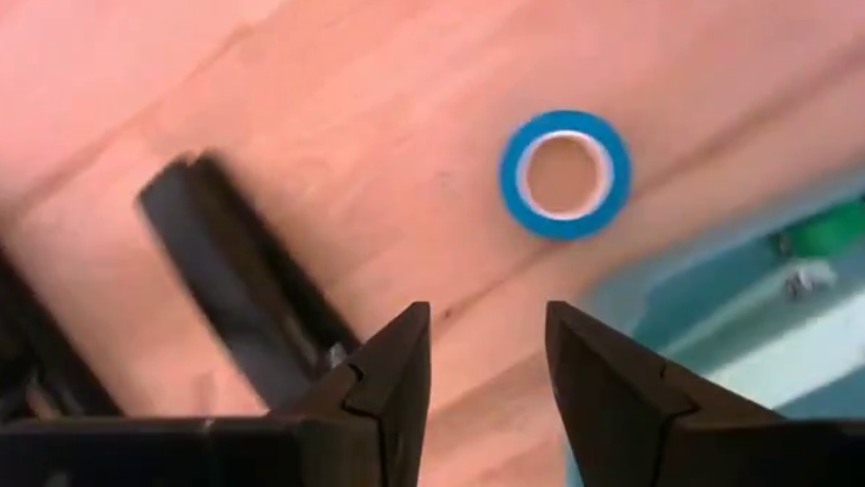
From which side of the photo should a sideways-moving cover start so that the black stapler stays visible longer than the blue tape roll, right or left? right
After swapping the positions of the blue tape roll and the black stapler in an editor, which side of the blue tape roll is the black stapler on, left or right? right
